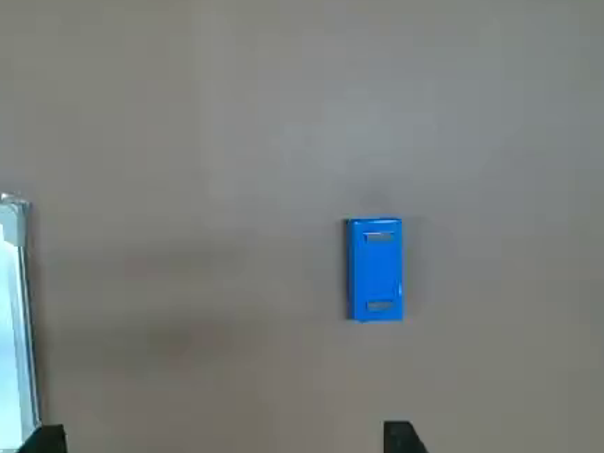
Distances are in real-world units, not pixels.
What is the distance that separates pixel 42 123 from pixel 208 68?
0.618ft

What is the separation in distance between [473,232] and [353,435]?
263 millimetres

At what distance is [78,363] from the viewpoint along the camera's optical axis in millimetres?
580

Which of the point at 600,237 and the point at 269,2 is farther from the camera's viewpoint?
the point at 600,237

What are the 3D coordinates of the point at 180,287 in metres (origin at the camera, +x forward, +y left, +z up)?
(0.580, 0.134, -0.067)

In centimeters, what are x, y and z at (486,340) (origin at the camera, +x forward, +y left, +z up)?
(60.7, -20.3, -12.6)

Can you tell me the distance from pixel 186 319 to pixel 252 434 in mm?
152

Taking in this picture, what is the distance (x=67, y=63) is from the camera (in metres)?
0.553

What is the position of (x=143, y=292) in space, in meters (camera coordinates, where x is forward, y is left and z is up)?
(0.578, 0.175, -0.073)

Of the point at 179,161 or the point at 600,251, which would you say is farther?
the point at 600,251

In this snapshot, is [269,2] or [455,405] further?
[455,405]

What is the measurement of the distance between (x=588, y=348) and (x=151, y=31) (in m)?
0.587

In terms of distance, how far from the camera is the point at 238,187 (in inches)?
22.67

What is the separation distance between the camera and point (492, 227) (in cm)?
59.7

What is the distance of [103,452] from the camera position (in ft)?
1.937

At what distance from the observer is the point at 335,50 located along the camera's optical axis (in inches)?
22.46

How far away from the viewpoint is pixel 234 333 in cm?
58.9

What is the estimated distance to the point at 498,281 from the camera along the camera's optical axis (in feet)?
1.975

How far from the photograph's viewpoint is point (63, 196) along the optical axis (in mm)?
564

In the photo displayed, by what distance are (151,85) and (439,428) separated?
1.623ft

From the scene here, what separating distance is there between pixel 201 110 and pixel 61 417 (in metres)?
0.380
